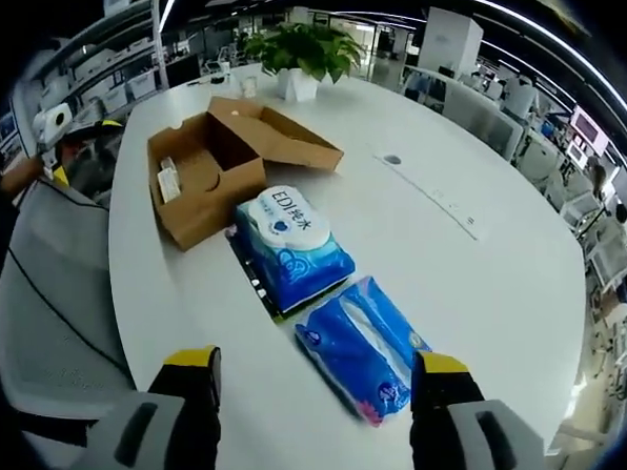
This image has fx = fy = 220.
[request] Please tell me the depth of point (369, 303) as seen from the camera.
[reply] I'd estimate 0.194 meters.
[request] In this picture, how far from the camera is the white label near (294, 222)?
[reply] Roughly 0.235 meters.
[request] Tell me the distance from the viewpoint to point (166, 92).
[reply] 1.018 meters.
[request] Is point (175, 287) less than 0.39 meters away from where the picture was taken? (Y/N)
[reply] Y.
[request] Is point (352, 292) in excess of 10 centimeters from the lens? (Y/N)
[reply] Y.
